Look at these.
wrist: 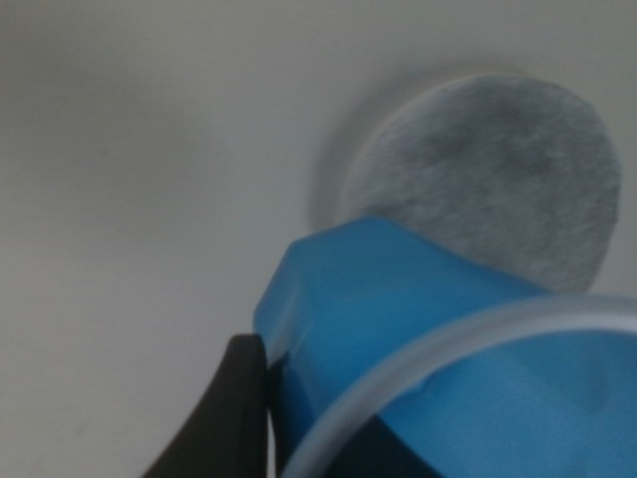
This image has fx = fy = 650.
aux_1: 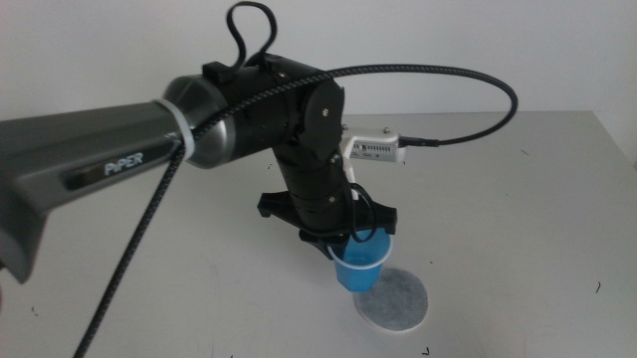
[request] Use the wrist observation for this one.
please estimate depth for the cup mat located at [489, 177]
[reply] 20.8 cm
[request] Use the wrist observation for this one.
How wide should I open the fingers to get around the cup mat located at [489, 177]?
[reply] 5.9 cm
